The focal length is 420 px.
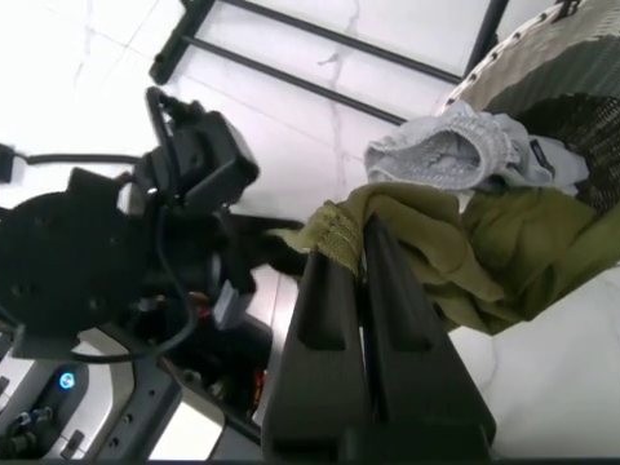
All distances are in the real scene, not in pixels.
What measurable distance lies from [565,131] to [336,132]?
47.6 cm

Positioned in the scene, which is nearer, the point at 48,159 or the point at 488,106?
the point at 488,106

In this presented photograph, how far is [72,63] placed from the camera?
115.7cm

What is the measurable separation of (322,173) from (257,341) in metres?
0.440

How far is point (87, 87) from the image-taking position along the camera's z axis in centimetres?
113.2

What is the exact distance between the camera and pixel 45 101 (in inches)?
45.15

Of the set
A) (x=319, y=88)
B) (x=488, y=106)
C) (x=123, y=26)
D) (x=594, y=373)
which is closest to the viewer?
(x=488, y=106)

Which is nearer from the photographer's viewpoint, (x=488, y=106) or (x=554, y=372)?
(x=488, y=106)

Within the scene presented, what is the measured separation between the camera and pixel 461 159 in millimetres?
428

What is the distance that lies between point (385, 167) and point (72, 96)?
3.370ft

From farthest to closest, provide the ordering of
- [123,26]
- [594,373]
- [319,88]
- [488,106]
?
[123,26] → [319,88] → [594,373] → [488,106]

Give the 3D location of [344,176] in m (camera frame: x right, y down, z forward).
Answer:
(0.077, -0.128, 0.955)

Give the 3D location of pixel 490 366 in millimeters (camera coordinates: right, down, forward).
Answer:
(359, 267, 829)

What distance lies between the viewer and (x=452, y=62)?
963 millimetres

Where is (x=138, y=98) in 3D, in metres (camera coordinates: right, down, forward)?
(-0.449, -0.350, 1.093)

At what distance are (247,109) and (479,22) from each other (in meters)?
0.587

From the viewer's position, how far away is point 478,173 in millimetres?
396

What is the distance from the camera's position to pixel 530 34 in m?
0.490

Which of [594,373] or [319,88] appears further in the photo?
[319,88]

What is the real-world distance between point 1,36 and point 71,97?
34.2 centimetres

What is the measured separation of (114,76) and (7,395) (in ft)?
3.069

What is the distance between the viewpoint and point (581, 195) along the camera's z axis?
82.3 centimetres

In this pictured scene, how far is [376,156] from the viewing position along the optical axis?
0.489 metres
